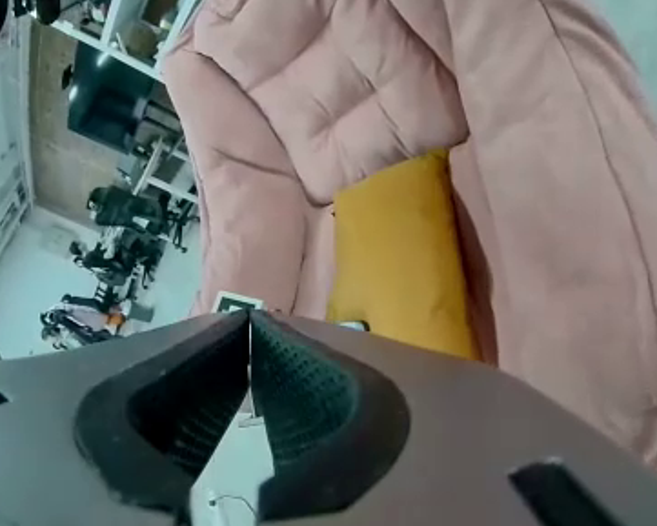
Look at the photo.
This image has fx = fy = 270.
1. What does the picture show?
A gripper with dark textured fingers is in front of a padded pink seat holding a mustard-yellow pillow, with office chairs, a dark screen and people in the background.
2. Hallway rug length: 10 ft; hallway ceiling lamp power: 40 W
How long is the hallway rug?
10 ft
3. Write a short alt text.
A gripper in front of a pink cushioned sofa with a yellow pillow on it.
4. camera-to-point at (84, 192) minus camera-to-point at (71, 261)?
-22.0 inches
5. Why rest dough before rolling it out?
Resting relaxes the gluten, so the dough rolls out more easily without springing back.
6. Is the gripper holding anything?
No, there doesn't appear to be anything held between its fingers.
